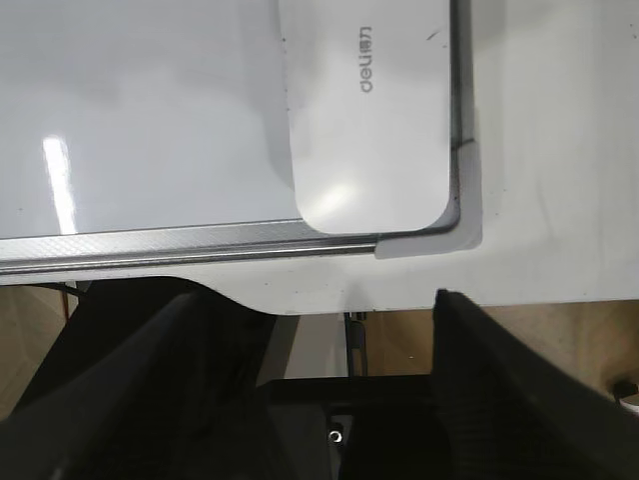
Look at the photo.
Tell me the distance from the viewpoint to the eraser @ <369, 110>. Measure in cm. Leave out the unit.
18.2
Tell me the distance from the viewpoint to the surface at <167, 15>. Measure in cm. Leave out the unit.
21.2
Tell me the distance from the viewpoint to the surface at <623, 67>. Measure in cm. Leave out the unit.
21.0
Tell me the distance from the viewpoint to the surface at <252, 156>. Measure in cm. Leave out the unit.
22.4
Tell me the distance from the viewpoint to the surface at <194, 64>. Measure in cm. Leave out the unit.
21.6
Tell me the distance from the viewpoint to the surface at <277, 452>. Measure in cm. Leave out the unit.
27.3
